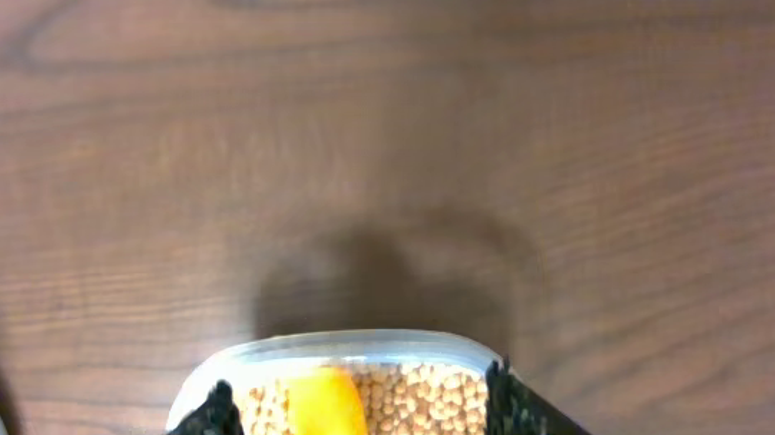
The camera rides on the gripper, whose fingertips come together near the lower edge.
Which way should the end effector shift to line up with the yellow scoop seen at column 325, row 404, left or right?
From what I can see, left.
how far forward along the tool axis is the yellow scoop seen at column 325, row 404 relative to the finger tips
Close to 8.8 centimetres.
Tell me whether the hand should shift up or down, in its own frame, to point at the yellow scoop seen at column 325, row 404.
Shift down.
